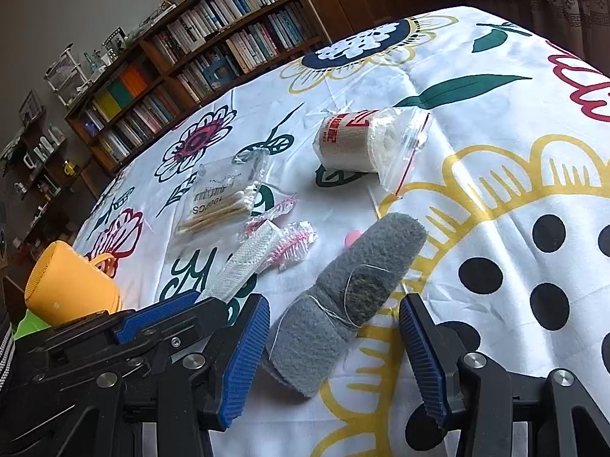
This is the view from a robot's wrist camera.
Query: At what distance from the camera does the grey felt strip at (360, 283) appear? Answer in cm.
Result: 12.3 centimeters
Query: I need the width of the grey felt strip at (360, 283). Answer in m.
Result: 0.029 meters
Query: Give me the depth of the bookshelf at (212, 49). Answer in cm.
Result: 133.7 centimeters
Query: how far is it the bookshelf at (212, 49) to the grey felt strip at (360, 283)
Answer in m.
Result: 1.634 meters
